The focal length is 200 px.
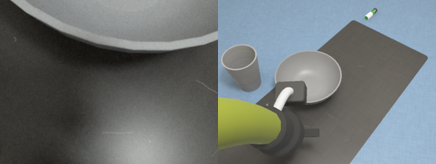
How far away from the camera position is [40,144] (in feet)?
0.341

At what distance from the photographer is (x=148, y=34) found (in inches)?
4.23

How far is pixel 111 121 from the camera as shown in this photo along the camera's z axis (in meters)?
0.109

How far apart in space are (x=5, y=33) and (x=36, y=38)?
1.8cm

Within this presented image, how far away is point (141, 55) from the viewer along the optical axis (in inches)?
4.68

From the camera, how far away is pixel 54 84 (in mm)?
112

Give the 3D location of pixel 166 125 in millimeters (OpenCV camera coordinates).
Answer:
(32, 24, 110)

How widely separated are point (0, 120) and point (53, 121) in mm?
27

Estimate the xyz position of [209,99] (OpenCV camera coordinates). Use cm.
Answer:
(5.9, 1.0, 11.5)

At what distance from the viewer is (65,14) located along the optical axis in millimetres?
103

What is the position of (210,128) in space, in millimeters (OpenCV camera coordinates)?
(58, 27, 111)

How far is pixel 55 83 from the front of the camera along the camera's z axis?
0.367 ft

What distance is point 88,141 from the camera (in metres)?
0.105

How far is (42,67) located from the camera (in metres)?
0.114
